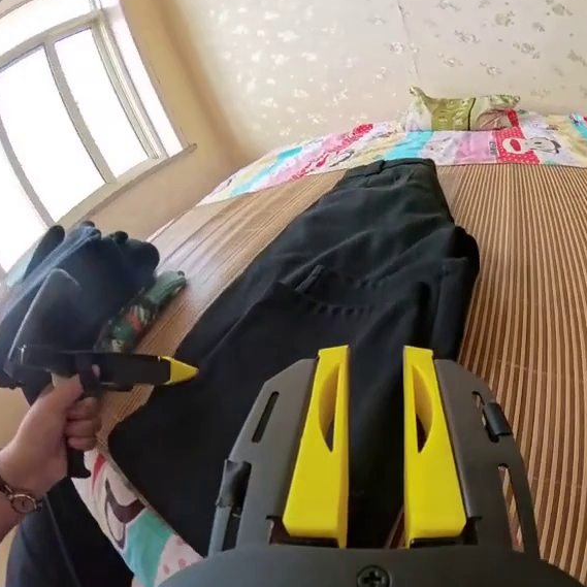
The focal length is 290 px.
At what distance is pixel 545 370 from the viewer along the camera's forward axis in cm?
19.9

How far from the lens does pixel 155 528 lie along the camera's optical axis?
24.6 cm

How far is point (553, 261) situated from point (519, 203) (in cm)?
20.3

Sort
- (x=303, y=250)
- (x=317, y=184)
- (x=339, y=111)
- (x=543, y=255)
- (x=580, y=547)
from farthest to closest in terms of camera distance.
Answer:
(x=339, y=111) > (x=317, y=184) > (x=303, y=250) > (x=543, y=255) > (x=580, y=547)

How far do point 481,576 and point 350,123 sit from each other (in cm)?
200.4

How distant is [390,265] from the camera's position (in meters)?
0.375

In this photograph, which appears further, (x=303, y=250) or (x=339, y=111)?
(x=339, y=111)

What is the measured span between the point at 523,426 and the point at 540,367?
6.9 centimetres

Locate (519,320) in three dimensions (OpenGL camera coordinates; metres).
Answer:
(0.246, -0.019, -0.253)

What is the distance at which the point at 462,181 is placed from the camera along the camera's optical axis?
60.7 centimetres

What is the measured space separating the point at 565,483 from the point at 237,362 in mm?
378

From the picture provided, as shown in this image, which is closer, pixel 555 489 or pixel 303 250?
pixel 555 489

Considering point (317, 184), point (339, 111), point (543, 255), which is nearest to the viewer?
point (543, 255)

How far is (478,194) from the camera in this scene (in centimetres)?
52.7

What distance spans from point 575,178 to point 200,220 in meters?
1.314

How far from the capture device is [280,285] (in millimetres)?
432

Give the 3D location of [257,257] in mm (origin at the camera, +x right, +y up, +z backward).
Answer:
(-77, 76, -624)

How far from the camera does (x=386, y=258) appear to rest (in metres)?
0.402

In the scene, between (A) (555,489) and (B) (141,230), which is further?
(B) (141,230)

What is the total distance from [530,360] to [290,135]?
2119 mm

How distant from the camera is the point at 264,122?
1.980 meters

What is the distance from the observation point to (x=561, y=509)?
10.8 cm

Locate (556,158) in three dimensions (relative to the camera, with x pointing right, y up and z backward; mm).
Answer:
(695, 447, -566)
